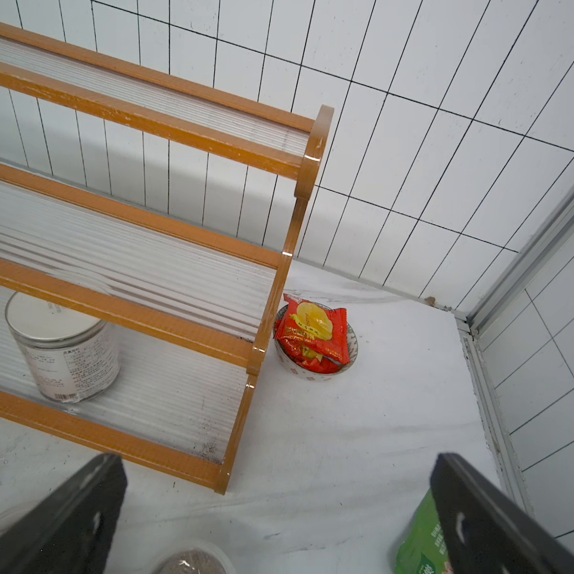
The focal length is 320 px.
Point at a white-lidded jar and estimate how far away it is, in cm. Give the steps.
Position in the image: (69, 343)
Edges: (14, 338), (118, 373)
Size in pixels = √((118 − 14)² + (373 − 338)²) = 110 px
Physical size ≈ 10.7 cm
Distance from the camera = focal length × physical size / size in pixels = 320 × 10.7 / 110 = 31.1 cm
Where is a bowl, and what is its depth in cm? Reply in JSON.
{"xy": [298, 371], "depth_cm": 41.2}
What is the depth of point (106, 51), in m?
0.532
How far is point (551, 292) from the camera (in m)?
0.512
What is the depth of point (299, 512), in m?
0.331
